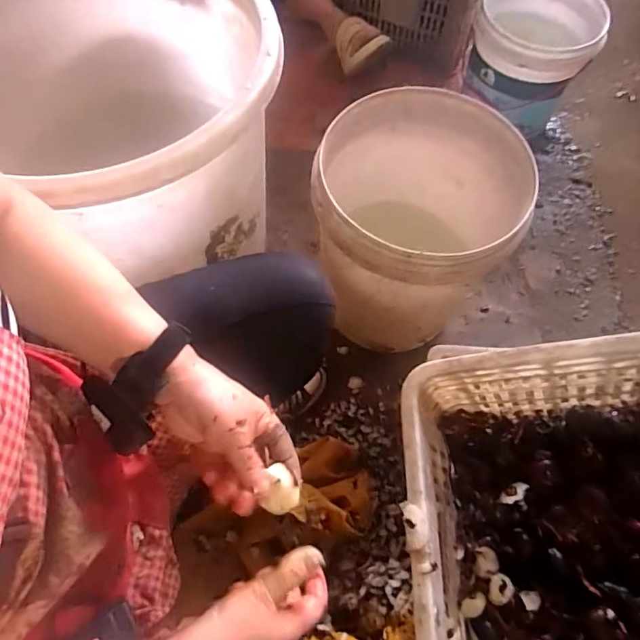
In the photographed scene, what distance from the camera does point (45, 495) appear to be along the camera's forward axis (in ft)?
1.192

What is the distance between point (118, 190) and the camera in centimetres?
49.5

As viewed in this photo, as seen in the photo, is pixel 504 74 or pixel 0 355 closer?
pixel 0 355

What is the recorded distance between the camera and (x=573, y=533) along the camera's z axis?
1.699 feet

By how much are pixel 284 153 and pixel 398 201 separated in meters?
0.404

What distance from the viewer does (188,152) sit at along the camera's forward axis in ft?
1.644

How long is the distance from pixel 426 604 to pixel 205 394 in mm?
250

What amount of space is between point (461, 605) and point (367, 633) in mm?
218

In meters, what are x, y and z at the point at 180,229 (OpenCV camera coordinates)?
(-0.177, -0.114, 0.622)

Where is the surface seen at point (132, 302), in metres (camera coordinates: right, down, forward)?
(-0.148, -0.014, 0.389)

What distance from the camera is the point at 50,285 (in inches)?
13.98

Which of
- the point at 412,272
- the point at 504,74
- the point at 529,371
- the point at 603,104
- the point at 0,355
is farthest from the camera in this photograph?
the point at 603,104

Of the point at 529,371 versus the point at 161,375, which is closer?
the point at 161,375

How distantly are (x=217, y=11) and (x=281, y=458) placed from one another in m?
0.636

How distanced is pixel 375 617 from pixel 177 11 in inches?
34.31

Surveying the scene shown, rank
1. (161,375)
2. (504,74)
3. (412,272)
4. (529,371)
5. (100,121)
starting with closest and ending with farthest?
(161,375) < (529,371) < (412,272) < (100,121) < (504,74)

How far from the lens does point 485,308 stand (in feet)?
3.303

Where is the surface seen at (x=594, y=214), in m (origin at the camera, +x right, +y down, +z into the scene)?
(0.630, -0.242, 1.131)

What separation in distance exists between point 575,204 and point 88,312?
3.640 ft

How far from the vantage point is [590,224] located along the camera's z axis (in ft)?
3.680

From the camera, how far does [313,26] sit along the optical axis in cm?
134.3

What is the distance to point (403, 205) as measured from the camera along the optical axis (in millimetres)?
958

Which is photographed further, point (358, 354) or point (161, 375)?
point (358, 354)
